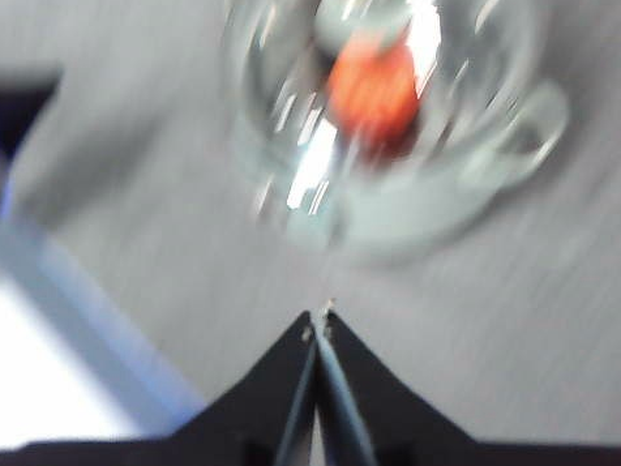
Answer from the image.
Which of the orange pumpkin at (x=373, y=90) or the point at (x=377, y=432) is the shorter distance from the camera? Tell me briefly.
That's the point at (x=377, y=432).
From where this photo was taken, how far away is the point at (x=411, y=77)? Tell me briefly.
It's 0.471 m away.
farther from camera: the point at (x=428, y=419) or the point at (x=551, y=389)? Tell me briefly.
The point at (x=551, y=389) is further.
Camera distance of the point at (x=137, y=176)? Tell me briefly.
I'd say 0.601 m.
Let me know the depth of the point at (x=532, y=323). Tell me briefly.
About 0.469 m.
Distance of the point at (x=572, y=273) from the lens? Tell me briefly.
0.478 m.
How far apart, point to point, are the point at (x=551, y=389) and the orange pumpkin at (x=373, y=90)? Tell me briefly.
It comes to 0.267 m.
What distance is there between the point at (x=428, y=419) and the point at (x=377, y=432)? Tell me briefly.
Around 0.009 m.
